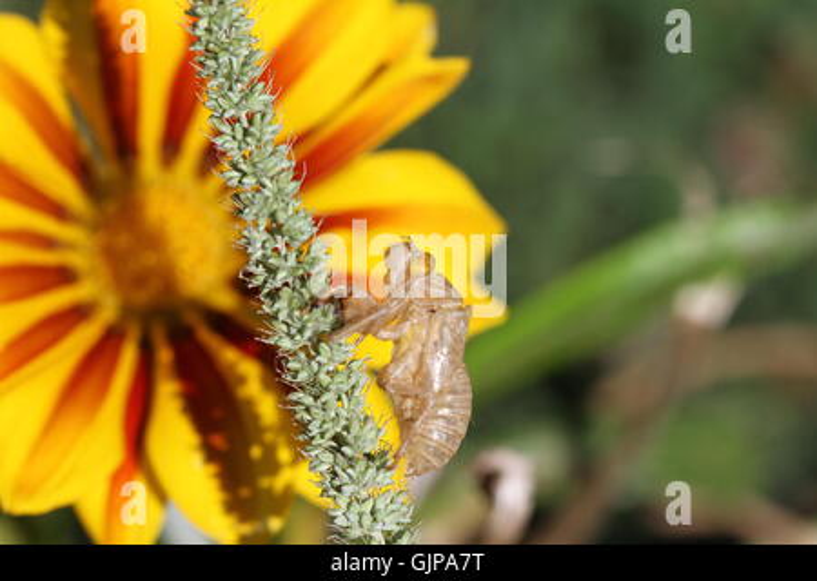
Please report the distance between the lens and the yellow flower center at [166, 247]. Answer in a sentence.
The yellow flower center at [166, 247] is at a depth of 0.231 meters.
I'm about to grab the yellow flower center at [166, 247]. How wide is it? Answer in a sentence.
In reality, the yellow flower center at [166, 247] is 0.018 meters wide.
how long is the cicada shell at [420, 356]
Answer in a sentence.
The estimated length of the cicada shell at [420, 356] is 0.022 meters.
What's the range from the camera to the cicada shell at [420, 356]? Answer in a sentence.
In camera coordinates, the cicada shell at [420, 356] has a depth of 0.177 meters.
